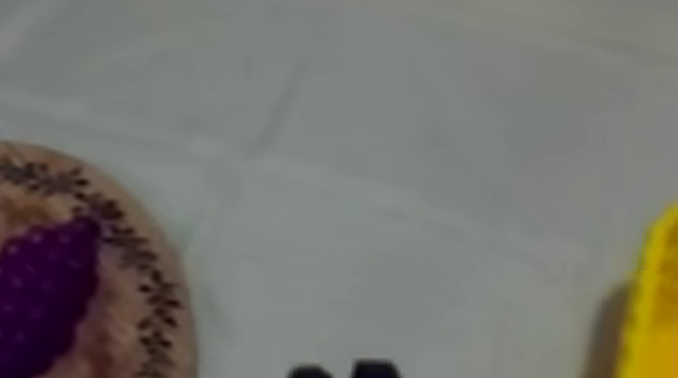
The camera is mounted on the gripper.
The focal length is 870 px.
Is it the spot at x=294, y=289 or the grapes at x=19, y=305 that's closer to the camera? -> the grapes at x=19, y=305
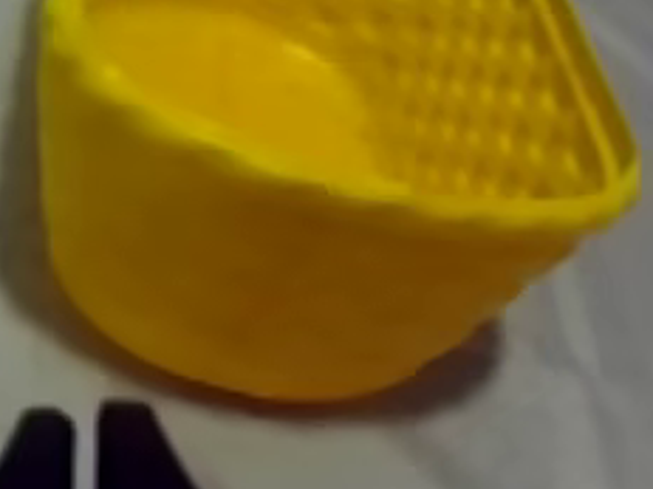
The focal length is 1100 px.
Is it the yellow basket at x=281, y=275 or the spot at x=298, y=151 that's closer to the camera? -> the yellow basket at x=281, y=275
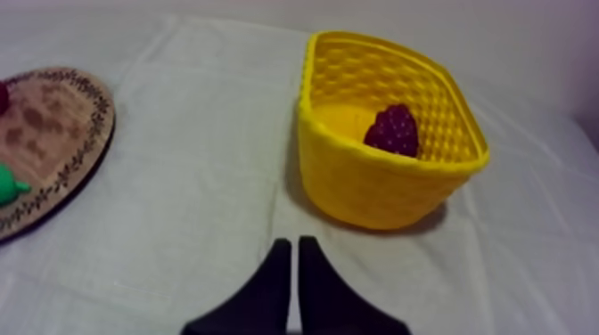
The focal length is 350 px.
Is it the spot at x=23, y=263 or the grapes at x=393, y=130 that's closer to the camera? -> the spot at x=23, y=263
